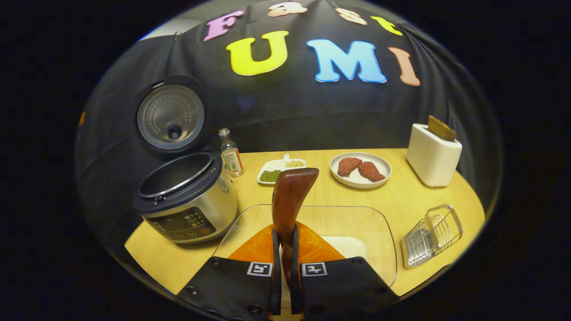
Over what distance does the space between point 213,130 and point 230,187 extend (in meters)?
0.580

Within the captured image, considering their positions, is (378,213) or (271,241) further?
(378,213)

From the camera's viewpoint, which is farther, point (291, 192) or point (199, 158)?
point (199, 158)

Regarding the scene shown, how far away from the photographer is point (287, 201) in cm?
9.6

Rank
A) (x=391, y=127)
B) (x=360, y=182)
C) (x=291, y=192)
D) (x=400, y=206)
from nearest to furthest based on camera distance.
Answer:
1. (x=291, y=192)
2. (x=400, y=206)
3. (x=360, y=182)
4. (x=391, y=127)

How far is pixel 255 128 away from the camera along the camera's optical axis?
0.695m

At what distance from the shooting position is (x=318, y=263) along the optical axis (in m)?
0.063

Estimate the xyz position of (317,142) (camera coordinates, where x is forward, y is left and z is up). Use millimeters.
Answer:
(688, -152, 113)

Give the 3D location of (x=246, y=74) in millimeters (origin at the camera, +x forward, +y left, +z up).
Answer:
(549, 194, 489)

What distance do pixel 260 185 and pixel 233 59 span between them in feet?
2.315

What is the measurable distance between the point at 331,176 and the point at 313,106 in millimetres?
380

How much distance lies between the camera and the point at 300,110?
0.625m

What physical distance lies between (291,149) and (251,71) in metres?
0.500

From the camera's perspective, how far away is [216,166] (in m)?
0.246

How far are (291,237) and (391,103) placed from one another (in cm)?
77.1

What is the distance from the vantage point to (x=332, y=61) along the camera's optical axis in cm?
47.5

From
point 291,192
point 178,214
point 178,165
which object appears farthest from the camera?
point 178,165

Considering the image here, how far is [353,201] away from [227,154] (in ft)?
1.389

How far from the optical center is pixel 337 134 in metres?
0.649

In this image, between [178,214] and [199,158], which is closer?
[178,214]

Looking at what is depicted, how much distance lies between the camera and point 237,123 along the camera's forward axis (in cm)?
69.0

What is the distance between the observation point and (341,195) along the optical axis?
0.351 m

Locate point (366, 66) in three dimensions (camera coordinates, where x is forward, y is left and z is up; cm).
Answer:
(44.6, -38.2, 52.5)
